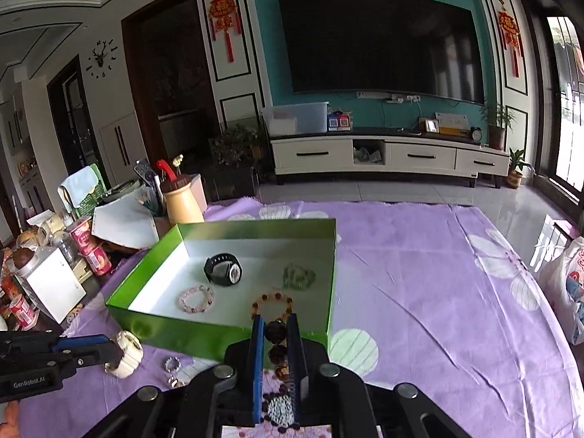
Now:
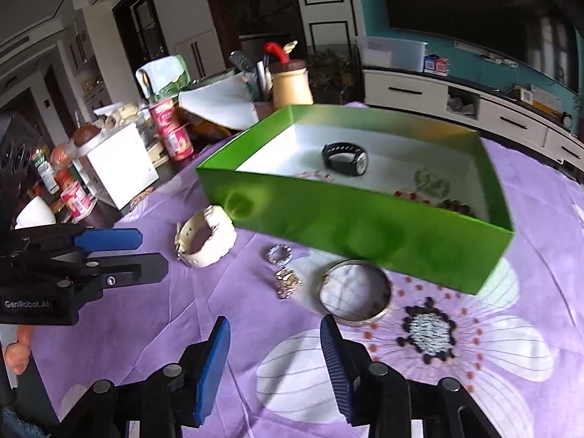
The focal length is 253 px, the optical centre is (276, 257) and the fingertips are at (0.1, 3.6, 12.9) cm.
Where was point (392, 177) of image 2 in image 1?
[265, 277]
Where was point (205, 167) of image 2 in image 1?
[110, 304]
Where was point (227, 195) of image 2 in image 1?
[131, 322]
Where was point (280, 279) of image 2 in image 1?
[170, 385]
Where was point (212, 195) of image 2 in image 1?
[121, 321]
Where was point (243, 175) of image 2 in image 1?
[135, 313]
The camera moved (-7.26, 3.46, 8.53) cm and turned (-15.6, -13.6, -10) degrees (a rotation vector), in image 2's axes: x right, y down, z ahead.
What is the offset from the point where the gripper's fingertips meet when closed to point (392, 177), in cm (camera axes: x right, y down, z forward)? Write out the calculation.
Match in image 1: (265, 277)
Lens distortion: too large to triangulate
Estimated depth ≈ 28.2 cm
Right of the camera ≈ 14.5 cm
Down from the camera ≈ -10.1 cm
From the fingertips = (right, down, depth) − fingertips = (14.5, -10.1, 28.2) − (0.1, 3.6, 12.9) = (14.4, -13.7, 15.3) cm
Between the fingers? no
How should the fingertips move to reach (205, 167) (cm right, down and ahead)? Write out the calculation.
Match in image 1: (110, 304)
Lens distortion: too large to triangulate
Estimated depth ≈ 22.1 cm
Right of the camera ≈ -6.7 cm
Down from the camera ≈ -8.5 cm
From the fingertips = (right, down, depth) − fingertips = (-6.7, -8.5, 22.1) − (0.1, 3.6, 12.9) = (-6.8, -12.1, 9.2) cm
Between the fingers? no
